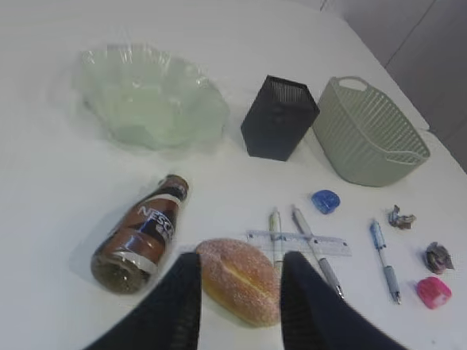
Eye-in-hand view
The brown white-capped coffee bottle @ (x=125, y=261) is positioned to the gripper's left.
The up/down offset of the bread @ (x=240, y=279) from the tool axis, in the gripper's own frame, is 6.4 inches down.
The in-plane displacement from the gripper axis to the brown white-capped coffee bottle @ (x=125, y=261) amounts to 4.1 inches to the left and 5.0 inches down.
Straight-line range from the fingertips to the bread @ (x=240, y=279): 10.9 inches.
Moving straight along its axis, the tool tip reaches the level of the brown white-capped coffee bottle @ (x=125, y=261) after 8.0 inches.
